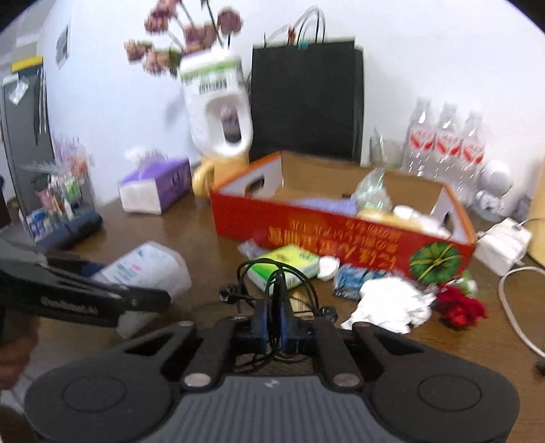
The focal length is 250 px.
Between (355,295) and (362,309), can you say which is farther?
(355,295)

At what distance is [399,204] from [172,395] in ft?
1.570

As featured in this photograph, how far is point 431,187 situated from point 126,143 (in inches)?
50.07

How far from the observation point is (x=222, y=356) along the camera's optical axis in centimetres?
6.8

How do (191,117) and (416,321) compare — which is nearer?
(416,321)

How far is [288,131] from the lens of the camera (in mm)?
539

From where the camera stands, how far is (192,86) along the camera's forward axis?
376mm

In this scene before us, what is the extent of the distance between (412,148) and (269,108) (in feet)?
1.119

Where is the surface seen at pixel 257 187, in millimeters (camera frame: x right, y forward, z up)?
(-28, 440, 103)

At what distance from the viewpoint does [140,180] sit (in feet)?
1.341

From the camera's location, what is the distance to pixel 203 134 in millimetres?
425

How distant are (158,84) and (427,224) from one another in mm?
1006

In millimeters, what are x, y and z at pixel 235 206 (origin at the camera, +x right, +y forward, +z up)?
(-48, 320, 50)

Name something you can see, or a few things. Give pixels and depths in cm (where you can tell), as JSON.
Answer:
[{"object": "red box", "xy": [341, 232], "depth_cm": 27.1}, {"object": "green tissue pack", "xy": [291, 261]}, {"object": "black cord", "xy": [275, 275]}]

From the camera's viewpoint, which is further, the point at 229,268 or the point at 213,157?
the point at 213,157

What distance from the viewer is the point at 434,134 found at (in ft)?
1.416

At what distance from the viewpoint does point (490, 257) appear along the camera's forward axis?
278 millimetres

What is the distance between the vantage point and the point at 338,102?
448 mm
